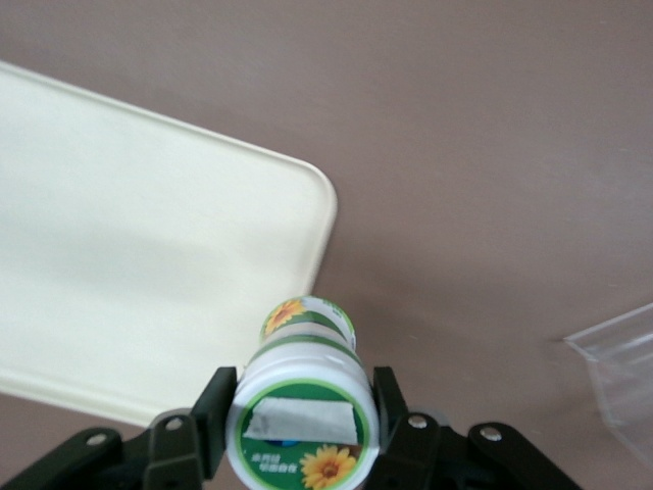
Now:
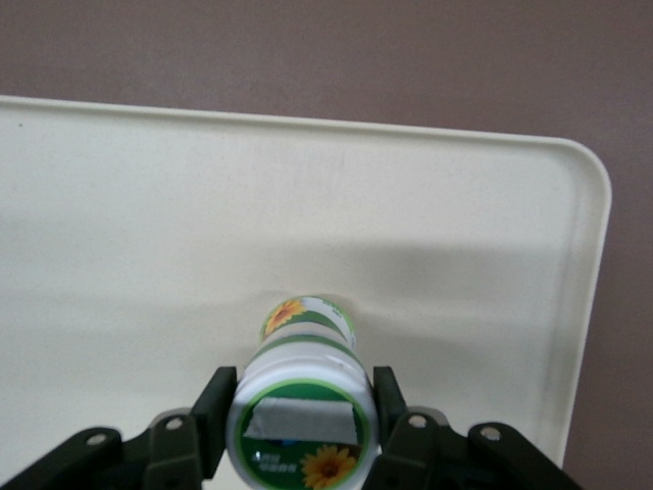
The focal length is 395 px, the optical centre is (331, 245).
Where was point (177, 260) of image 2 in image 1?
[34, 183]
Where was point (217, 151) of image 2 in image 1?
[76, 113]
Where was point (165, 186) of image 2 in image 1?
[34, 128]
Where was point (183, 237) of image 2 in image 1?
[41, 167]
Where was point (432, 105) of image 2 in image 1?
[234, 117]
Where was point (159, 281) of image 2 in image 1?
[19, 194]
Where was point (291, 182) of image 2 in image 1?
[126, 147]
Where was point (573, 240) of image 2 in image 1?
[317, 232]
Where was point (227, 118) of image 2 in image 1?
[86, 91]
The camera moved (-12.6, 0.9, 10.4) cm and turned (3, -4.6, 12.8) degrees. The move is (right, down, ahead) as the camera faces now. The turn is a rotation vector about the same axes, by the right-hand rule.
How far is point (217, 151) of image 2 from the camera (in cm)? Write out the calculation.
In image 1: (76, 113)
Lens distortion: small
Corrected for the turn = (76, 113) rotated by (-3, 4.6, -12.8) degrees = (102, 194)
Parallax in x = 102 - 217 = -115 px
Pixels from centre = 102 - 331 = -229 px
Depth = (focal length × move right - pixels from centre × move ahead) / parallax = (395 × (-12.6) - (-229) × 10.4) / (-115) = (-4977 - (-2381.6)) / (-115) = -2595.4 / (-115) = 22.6 cm
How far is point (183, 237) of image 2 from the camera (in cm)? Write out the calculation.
In image 1: (41, 167)
Lens distortion: small
Corrected for the turn = (41, 167) rotated by (-3, 4.6, -12.8) degrees = (81, 250)
Parallax in x = 81 - 183 = -102 px
Pixels from centre = 81 - 331 = -250 px
Depth = (focal length × move right - pixels from centre × move ahead) / parallax = (395 × (-12.6) - (-250) × 10.4) / (-102) = (-4977 - (-2600)) / (-102) = -2377 / (-102) = 23.3 cm
